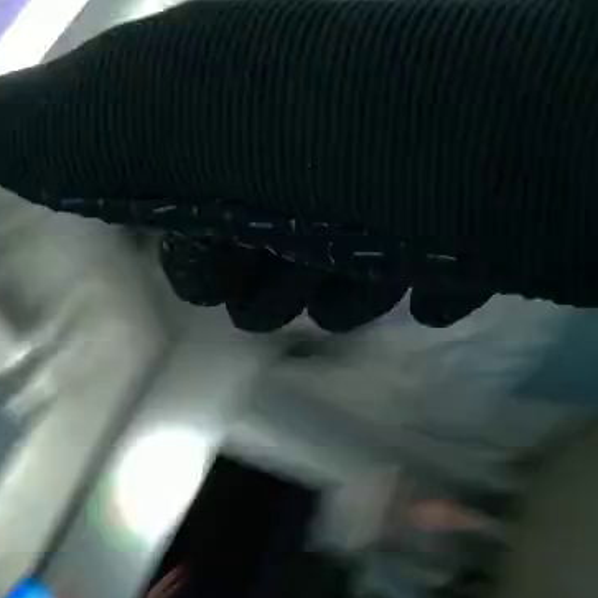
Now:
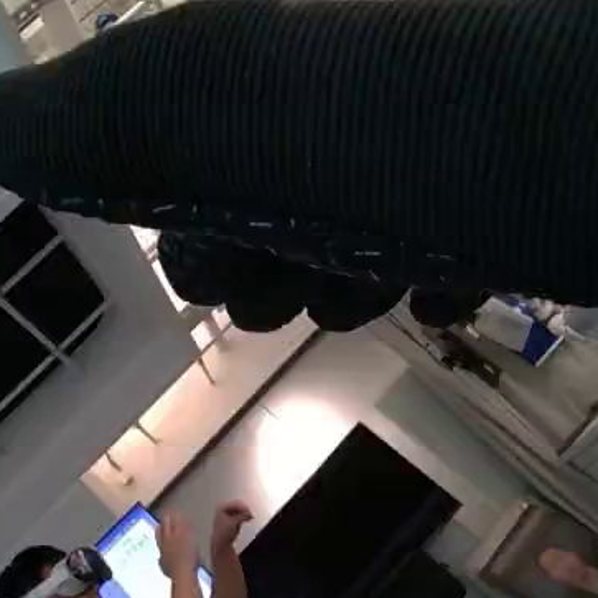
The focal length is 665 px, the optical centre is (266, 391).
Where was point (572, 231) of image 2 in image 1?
on the gripper
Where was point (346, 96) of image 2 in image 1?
on the gripper
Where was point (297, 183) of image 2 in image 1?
on the gripper
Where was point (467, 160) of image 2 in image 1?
on the gripper
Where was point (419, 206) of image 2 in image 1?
on the gripper
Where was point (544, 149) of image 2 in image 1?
on the gripper
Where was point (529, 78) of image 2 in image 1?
on the gripper
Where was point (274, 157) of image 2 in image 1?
on the gripper
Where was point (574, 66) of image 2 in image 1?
on the gripper
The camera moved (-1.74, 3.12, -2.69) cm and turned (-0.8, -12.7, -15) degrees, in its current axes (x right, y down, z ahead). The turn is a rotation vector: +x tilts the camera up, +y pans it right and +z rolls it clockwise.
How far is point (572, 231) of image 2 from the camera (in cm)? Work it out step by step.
In image 1: it moves with the camera, so can't triangulate
Estimated depth: about 5.8 cm
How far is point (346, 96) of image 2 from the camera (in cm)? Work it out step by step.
In image 1: it moves with the camera, so can't triangulate
Estimated depth: about 6.2 cm
